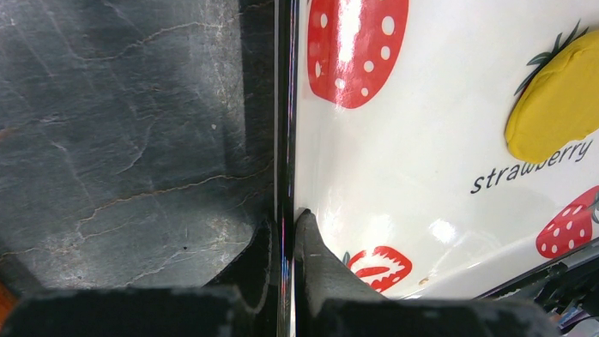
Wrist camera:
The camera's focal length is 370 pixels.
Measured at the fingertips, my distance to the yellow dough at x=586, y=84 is 6.5 in.
